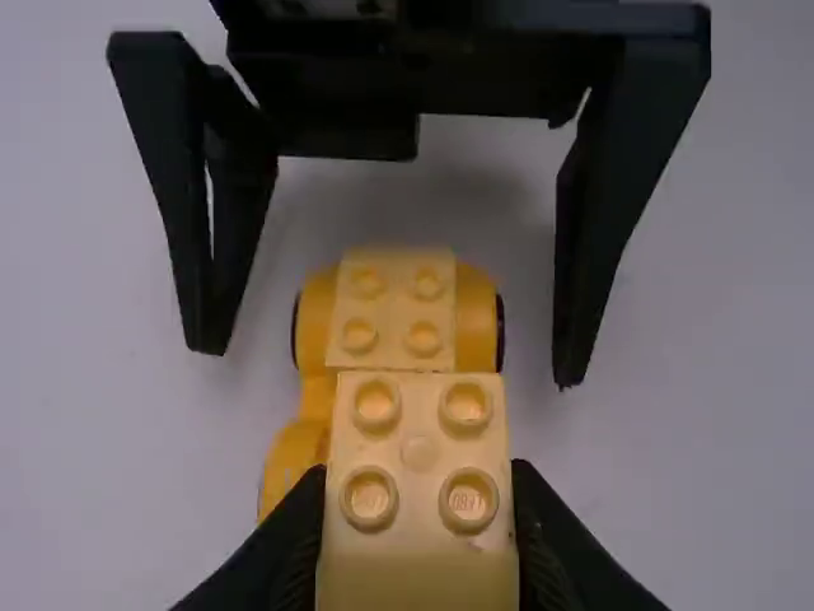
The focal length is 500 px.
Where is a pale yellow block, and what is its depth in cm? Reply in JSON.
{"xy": [420, 514], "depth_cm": 8.1}
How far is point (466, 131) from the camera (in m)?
0.232
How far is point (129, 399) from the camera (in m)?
0.162
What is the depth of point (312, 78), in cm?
14.4
